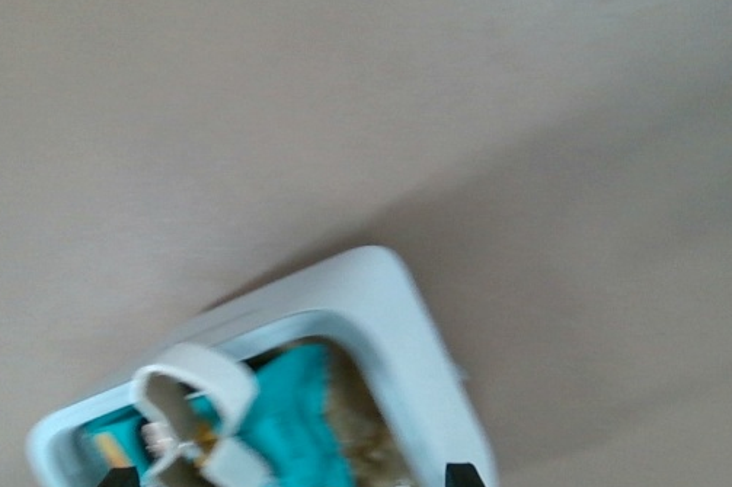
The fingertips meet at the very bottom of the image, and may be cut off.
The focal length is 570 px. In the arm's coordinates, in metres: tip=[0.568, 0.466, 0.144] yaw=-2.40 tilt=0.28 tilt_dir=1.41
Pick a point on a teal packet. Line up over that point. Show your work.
Teal packet: at (291, 432)
Spot straight below the gripper: (328, 400)
Error right in the picture ≈ -0.012 m
Error up in the picture ≈ -0.010 m
Picture right, in the arm's axes = (cos(yaw), sin(yaw)) = (cos(-2.40), sin(-2.40)) = (-0.737, -0.675)
Picture up, in the arm's axes = (-sin(yaw), cos(yaw)) = (0.675, -0.737)
Move = error right * picture right + error up * picture up = -0.012 * (-0.737, -0.675) + (-0.010) * (0.675, -0.737) = (0.002, 0.015) m
Goal = tip + move = (0.568, 0.466) + (0.002, 0.015) = (0.570, 0.481) m
Distance to move = sqrt(0.002^2 + 0.015^2) = 0.015 m
Already lined up (within 0.02 m)? 0.015 < 0.02, so yes
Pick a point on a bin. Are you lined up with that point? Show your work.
Bin: at (424, 343)
Spot straight below the gripper: (328, 400)
Error right in the picture ≈ 0.031 m
Error up in the picture ≈ 0.003 m
Picture right, in the arm's axes = (cos(yaw), sin(yaw)) = (cos(-2.40), sin(-2.40)) = (-0.737, -0.675)
Picture up, in the arm's axes = (-sin(yaw), cos(yaw)) = (0.675, -0.737)
Move = error right * picture right + error up * picture up = 0.031 * (-0.737, -0.675) + 0.003 * (0.675, -0.737) = (-0.021, -0.023) m
Goal = tip + move = (0.568, 0.466) + (-0.021, -0.023) = (0.547, 0.443) m
Distance to move = sqrt((-0.021)^2 + (-0.023)^2) = 0.031 m
Lined up (within 0.02 m)? 0.031 >= 0.02, so no
